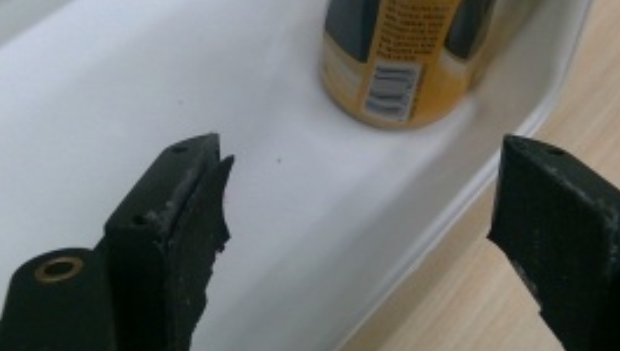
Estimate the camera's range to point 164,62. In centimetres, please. approximately 21.0 centimetres
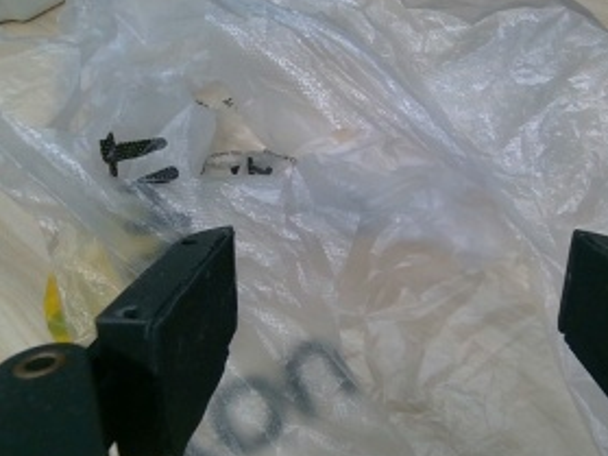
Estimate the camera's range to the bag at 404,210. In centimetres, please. approximately 21.0 centimetres
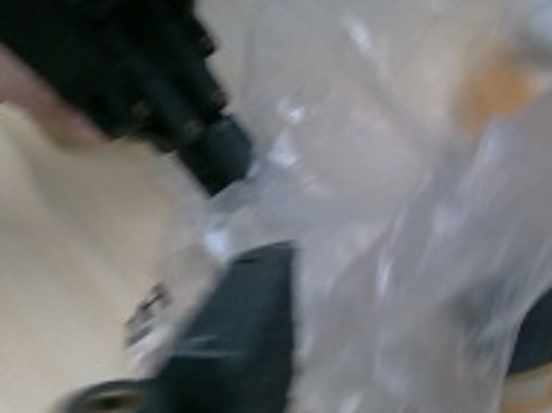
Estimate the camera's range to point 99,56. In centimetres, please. approximately 21.8 centimetres
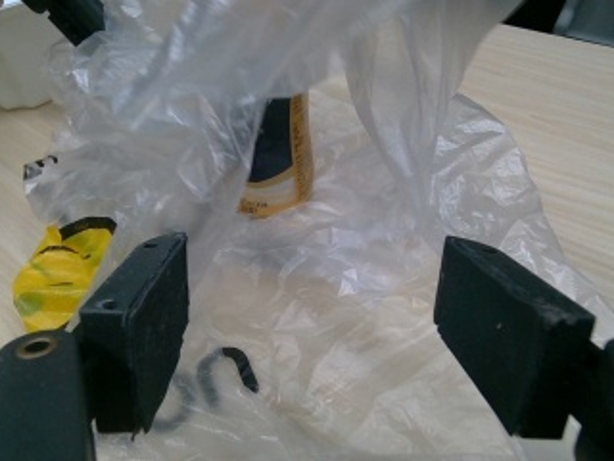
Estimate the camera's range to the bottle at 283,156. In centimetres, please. approximately 22.7 centimetres
